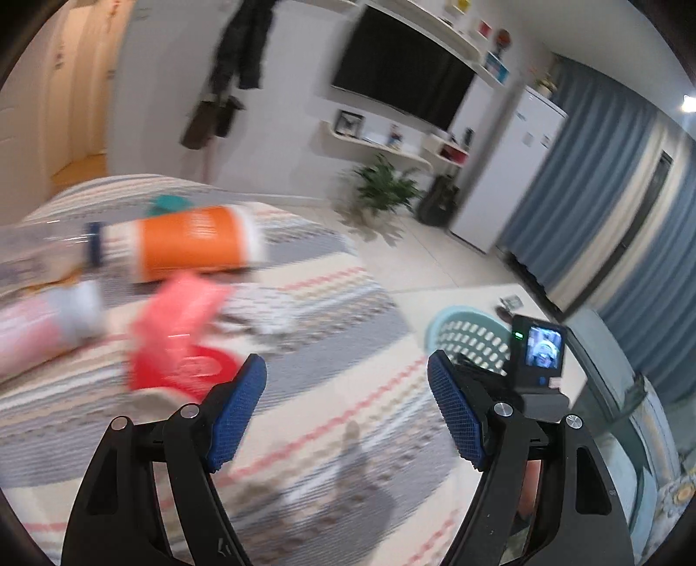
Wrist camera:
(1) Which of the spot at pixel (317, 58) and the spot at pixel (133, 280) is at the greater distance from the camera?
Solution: The spot at pixel (317, 58).
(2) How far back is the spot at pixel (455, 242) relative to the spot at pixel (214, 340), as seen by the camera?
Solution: Approximately 222.9 cm.
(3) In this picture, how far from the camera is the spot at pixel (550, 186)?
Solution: Approximately 196.5 cm.
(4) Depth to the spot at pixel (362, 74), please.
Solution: Approximately 126.5 cm.
